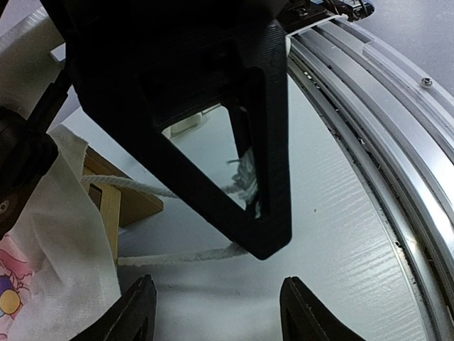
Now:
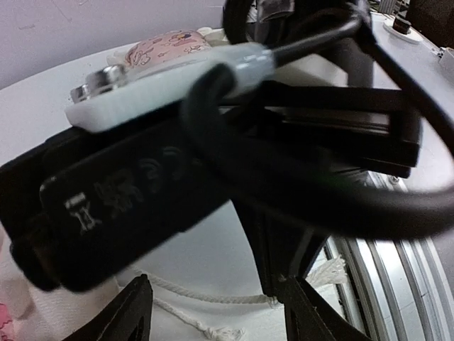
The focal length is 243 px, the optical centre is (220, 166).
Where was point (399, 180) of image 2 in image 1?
[433, 83]
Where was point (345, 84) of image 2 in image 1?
out of view
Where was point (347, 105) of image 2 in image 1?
out of view
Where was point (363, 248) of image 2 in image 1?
[406, 166]
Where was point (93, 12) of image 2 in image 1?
hidden
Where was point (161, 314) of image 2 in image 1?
[190, 278]
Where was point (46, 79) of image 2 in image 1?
hidden
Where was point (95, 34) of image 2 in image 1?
hidden
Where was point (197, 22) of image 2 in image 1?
hidden
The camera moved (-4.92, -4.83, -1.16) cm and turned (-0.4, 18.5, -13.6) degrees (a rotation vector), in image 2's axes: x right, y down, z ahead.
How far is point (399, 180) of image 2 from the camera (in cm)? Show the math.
Match in image 1: (433, 83)
Lens distortion: too large to triangulate
Depth ≈ 20.9 cm
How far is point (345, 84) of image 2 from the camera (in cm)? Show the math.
Match in image 1: out of view, so can't triangulate
Depth ≈ 7.9 cm
